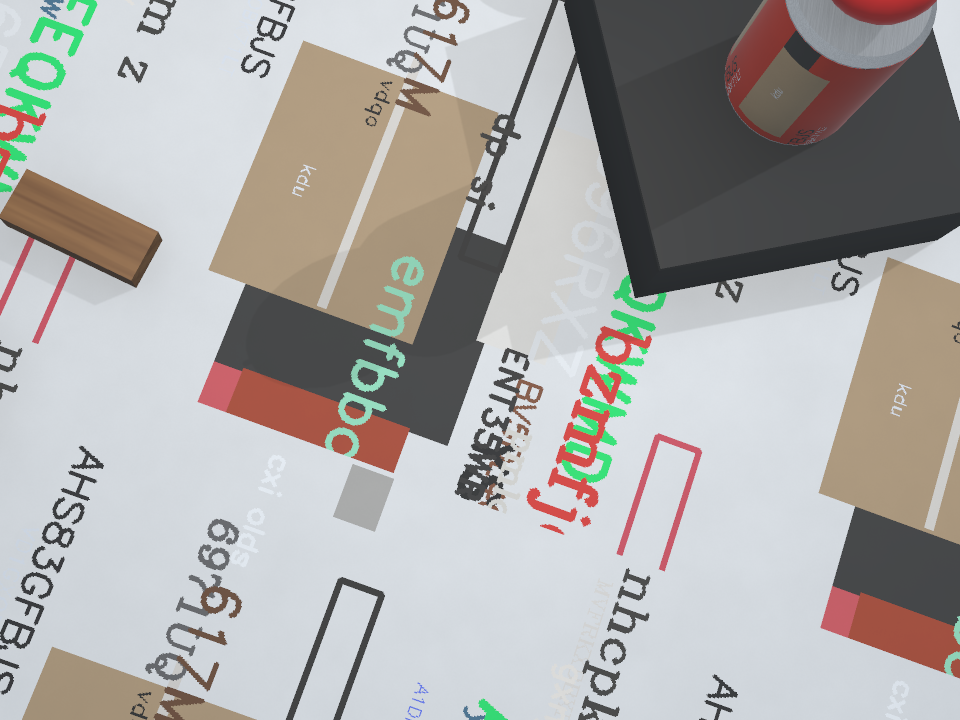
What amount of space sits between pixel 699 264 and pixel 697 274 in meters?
0.026

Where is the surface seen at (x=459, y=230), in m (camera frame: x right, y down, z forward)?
(-0.012, -0.074, 0.749)

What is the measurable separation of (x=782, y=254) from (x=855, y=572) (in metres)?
0.184

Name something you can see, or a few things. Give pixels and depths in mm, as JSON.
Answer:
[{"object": "can", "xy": [813, 66], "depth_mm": 619}]

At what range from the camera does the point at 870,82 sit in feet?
2.054

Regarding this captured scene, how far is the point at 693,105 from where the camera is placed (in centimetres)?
71.0

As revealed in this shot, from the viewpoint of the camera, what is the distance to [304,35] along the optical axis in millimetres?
763

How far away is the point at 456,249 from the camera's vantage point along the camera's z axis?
29.39 inches

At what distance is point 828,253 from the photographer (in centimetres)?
74.3

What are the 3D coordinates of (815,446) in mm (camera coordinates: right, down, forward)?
(192, 49, 744)

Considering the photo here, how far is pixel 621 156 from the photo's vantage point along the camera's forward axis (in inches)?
28.34

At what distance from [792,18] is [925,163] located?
0.510 ft

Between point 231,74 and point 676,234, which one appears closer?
point 676,234

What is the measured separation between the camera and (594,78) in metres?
0.744

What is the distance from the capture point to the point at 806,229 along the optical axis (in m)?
0.702

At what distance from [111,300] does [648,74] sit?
0.321 metres

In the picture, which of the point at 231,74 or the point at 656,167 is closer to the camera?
the point at 656,167
